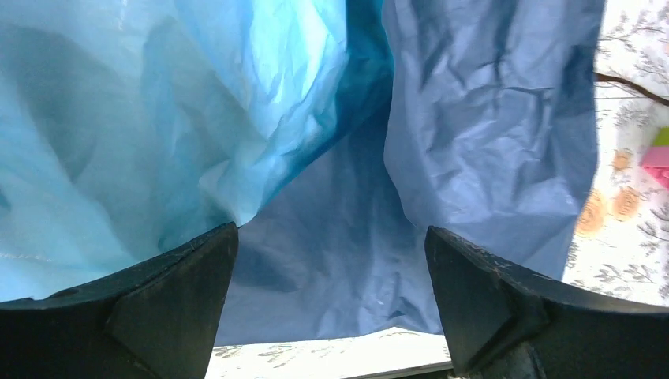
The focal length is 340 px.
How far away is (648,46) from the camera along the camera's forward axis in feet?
0.893

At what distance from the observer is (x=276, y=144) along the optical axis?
0.196 m

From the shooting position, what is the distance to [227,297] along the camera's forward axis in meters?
0.205

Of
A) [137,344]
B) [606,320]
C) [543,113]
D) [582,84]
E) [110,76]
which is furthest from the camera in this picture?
[582,84]

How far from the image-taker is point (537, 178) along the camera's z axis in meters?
0.209

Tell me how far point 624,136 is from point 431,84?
20.5cm

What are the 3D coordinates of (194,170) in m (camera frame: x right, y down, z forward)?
(-0.077, -0.012, 0.184)

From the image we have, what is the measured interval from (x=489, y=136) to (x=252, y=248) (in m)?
0.156

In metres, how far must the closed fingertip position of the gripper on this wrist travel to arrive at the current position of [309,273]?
0.076

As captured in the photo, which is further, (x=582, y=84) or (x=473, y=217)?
(x=582, y=84)

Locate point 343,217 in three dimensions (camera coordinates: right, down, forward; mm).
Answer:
(5, 16, 218)

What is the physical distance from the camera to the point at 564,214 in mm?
210

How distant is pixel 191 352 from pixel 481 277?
0.292 feet

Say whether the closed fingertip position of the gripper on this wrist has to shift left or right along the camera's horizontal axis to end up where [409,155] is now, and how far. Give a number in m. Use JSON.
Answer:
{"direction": "right", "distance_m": 0.044}

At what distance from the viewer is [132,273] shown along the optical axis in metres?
0.090

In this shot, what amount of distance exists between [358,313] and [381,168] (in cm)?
9.7

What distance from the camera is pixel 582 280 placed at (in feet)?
0.921

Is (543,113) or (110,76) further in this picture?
(543,113)

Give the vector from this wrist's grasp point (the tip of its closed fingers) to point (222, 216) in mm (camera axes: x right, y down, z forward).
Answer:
(-62, -6, 40)

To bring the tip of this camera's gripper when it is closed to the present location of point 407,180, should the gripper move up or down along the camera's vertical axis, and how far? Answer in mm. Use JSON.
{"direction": "up", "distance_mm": 26}

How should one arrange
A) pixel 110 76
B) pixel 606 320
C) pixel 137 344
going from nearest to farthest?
pixel 606 320, pixel 137 344, pixel 110 76

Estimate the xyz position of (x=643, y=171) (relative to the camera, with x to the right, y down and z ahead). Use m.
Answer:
(0.261, -0.018, 0.285)

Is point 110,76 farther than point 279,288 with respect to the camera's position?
No

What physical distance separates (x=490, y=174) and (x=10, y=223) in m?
0.255

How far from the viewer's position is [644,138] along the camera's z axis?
0.282 m

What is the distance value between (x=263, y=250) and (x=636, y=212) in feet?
1.030

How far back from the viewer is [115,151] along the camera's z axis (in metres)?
0.172
